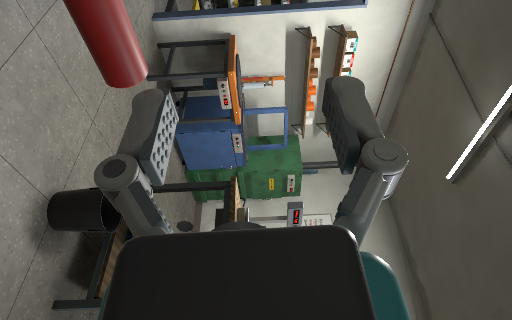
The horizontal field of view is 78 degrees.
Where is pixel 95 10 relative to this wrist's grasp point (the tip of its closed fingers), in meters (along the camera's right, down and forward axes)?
(-0.060, -0.039, 0.006)

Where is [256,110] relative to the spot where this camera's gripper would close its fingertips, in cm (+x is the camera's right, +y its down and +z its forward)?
(0.8, -53.7, 343.5)

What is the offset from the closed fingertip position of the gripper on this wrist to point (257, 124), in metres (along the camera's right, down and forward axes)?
(0.023, -0.454, 4.096)

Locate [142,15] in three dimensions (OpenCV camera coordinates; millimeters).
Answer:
(-1021, -1300, 2842)

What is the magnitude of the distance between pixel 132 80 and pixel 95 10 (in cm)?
3.4

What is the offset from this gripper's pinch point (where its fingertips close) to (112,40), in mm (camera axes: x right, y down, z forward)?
(-59, -31, 16)

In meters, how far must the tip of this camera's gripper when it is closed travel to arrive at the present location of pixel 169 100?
0.029

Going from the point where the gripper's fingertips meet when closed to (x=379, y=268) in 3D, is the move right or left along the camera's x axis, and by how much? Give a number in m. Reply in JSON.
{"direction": "right", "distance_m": 0.025}

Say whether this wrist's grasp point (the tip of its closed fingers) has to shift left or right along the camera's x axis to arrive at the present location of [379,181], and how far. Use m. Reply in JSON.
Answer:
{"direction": "right", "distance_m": 0.036}

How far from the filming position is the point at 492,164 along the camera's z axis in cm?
234.6

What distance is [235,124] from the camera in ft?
10.840

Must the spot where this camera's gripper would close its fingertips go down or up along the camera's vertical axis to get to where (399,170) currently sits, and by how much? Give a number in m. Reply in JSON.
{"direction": "down", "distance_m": 0.023}

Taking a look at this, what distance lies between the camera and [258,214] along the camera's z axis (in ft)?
14.435

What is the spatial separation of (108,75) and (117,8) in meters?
0.031

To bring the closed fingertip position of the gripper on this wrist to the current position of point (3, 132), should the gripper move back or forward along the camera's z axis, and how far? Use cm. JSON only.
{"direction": "forward", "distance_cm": 114.6}

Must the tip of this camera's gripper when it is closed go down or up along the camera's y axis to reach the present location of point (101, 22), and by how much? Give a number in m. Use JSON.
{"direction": "up", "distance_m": 0.036}

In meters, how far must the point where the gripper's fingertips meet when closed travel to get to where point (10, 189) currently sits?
1.540

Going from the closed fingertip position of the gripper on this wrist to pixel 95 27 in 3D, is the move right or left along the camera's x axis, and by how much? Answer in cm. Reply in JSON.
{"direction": "left", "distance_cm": 6.3}

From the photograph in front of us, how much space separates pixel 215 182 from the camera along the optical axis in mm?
1887

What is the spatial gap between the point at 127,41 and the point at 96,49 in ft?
0.044
